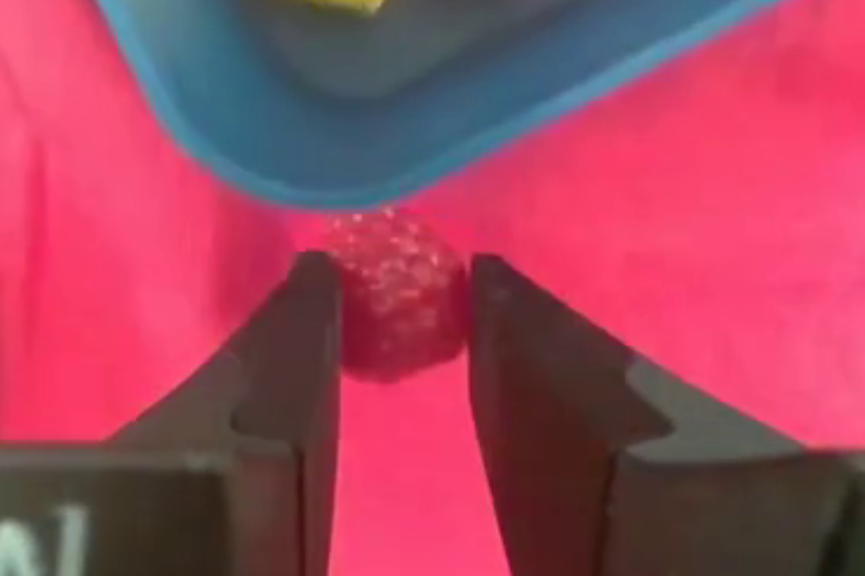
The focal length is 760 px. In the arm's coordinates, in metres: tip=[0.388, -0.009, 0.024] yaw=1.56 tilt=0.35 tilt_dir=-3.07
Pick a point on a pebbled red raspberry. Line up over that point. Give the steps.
Pebbled red raspberry: pixel (405, 325)
Spot straight below the gripper: (394, 311)
Error right in the picture ≈ 0.001 m
Error up in the picture ≈ -0.001 m
Picture right, in the arm's axes = (cos(yaw), sin(yaw)) = (cos(1.56), sin(1.56)) = (0.011, 1.000)
Picture up, in the arm's axes = (-sin(yaw), cos(yaw)) = (-1.000, 0.011)
Move = error right × picture right + error up × picture up = 0.001 × (0.011, 1.000) + (-0.001) × (-1.000, 0.011) = (0.001, 0.001) m
Goal = tip + move = (0.388, -0.009) + (0.001, 0.001) = (0.389, -0.008) m
Length of the move = √(0.001² + 0.001²) = 0.001 m
Lined up before the move (within 0.02 m)? 0.001 < 0.02, so yes
